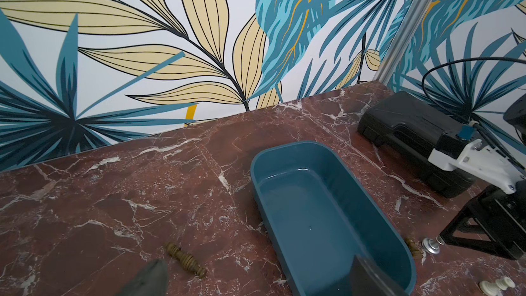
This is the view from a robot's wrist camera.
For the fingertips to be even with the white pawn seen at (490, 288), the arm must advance 0.133 m.
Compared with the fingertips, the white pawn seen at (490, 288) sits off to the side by 0.352 m right.
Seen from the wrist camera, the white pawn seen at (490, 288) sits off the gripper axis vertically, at 0.239 m down.
